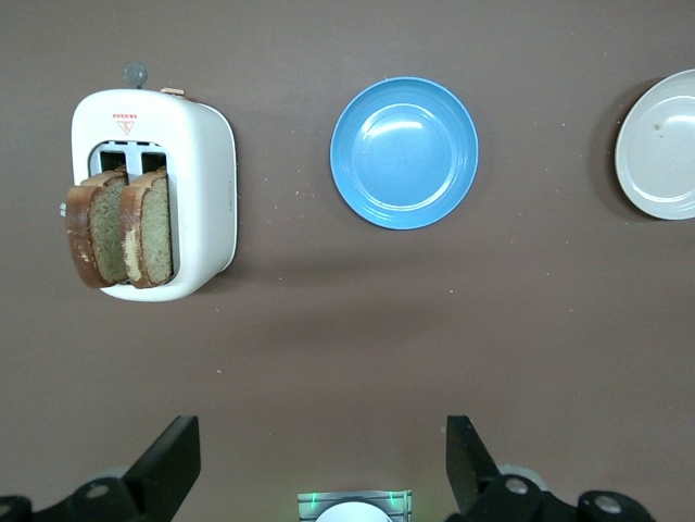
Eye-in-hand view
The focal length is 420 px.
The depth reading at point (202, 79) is 555 millimeters.
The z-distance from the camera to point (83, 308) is 628 millimeters.
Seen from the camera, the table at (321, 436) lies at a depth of 689 millimeters.
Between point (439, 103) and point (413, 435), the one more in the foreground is point (439, 103).
